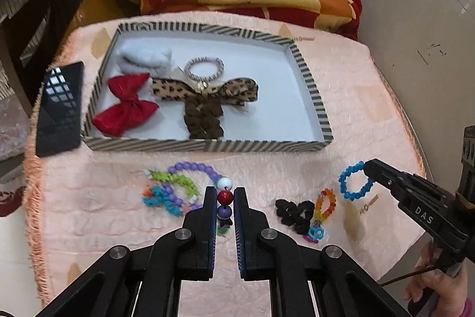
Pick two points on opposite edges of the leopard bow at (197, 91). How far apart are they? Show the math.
Physical span ≈ 13.5 cm
Edge pixels: (152, 91), (257, 91)
Apparent span = 257 - 152 = 105 px
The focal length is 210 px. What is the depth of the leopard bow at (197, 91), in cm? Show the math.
Distance from the camera = focal length × physical span / apparent span = 210 × 13.5 / 105 = 27.0 cm
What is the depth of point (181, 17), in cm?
33.5
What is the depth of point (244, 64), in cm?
34.4
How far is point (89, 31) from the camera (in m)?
0.286
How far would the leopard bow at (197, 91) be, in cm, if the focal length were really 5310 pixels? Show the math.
Distance from the camera = focal length × physical span / apparent span = 5310 × 13.5 / 105 = 682.7 cm
